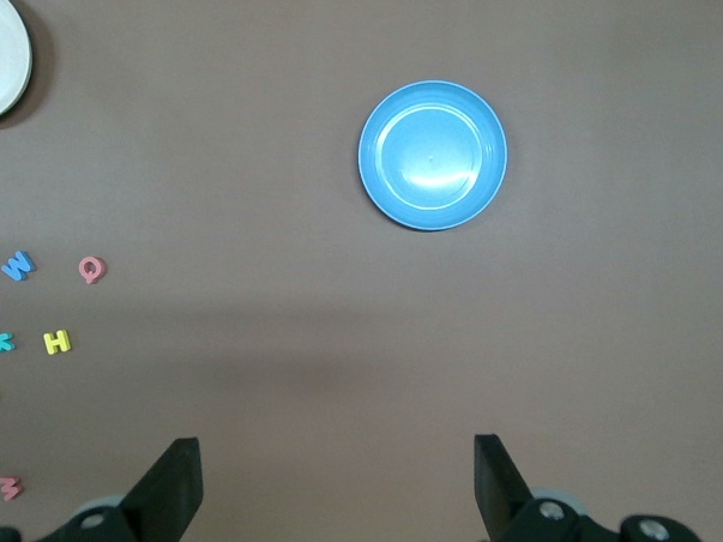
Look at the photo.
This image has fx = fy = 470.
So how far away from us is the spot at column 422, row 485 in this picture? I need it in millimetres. 666 mm.
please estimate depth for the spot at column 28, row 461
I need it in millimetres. It's about 697 mm away.
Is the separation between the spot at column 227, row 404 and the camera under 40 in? yes
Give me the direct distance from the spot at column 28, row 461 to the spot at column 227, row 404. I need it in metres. My estimate is 0.319 m.
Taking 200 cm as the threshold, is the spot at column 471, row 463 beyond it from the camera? no
